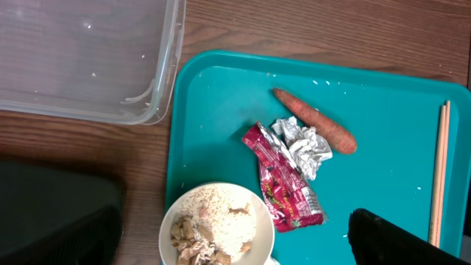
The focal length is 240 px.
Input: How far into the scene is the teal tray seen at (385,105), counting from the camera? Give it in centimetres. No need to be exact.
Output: The depth is 32cm.
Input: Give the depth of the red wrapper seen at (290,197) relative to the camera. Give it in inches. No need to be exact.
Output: The depth is 11in.
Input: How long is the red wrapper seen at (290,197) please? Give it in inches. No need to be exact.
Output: Somewhere around 5in.
